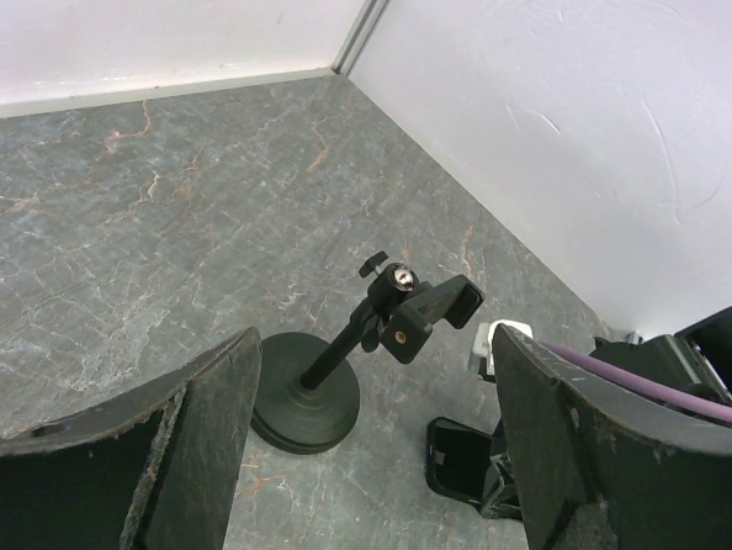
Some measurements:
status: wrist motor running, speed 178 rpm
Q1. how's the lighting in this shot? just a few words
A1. bright and fairly even

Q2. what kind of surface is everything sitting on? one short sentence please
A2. it's a grey surface with a marble-like pattern of pale and brownish veins.

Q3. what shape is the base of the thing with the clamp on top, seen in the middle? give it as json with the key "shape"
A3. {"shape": "round"}

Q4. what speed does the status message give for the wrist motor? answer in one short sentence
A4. the wrist motor's speed is given as 178 rpm.

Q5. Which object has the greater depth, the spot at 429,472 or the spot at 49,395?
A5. The spot at 429,472.

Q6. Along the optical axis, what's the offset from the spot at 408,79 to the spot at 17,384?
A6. -21.2 inches.

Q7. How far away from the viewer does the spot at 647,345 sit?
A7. 11.6 inches.

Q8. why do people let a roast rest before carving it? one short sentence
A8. resting helps the meat hold onto its juices when it's cut.

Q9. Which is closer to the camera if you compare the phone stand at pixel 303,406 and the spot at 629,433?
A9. The spot at 629,433.

